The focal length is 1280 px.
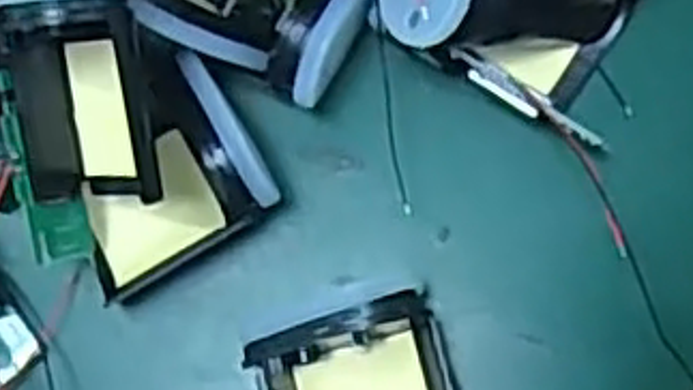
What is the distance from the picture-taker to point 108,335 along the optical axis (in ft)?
0.85

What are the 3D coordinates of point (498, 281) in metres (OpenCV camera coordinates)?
(0.031, 0.018, 0.259)

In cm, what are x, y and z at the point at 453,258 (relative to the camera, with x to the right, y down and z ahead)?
(2.2, 1.3, 25.8)

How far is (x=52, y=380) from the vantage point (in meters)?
0.25

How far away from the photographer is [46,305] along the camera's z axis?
0.850 ft

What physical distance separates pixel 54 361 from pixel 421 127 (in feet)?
0.29

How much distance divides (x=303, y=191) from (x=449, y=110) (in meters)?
0.03

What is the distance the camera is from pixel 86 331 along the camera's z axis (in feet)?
0.85

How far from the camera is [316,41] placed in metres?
0.24

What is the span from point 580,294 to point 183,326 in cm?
8.1

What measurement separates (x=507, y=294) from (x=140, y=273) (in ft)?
0.24

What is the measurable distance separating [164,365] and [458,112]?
7.9 centimetres

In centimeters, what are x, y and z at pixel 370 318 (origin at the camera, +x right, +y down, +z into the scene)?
(0.4, 2.3, 23.4)

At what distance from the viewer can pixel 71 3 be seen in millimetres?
219

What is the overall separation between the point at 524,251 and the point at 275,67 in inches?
2.49

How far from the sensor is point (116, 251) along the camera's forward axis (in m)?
0.26

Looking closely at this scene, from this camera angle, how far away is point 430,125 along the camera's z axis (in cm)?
26.0

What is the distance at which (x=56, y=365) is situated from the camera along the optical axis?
25.5 cm
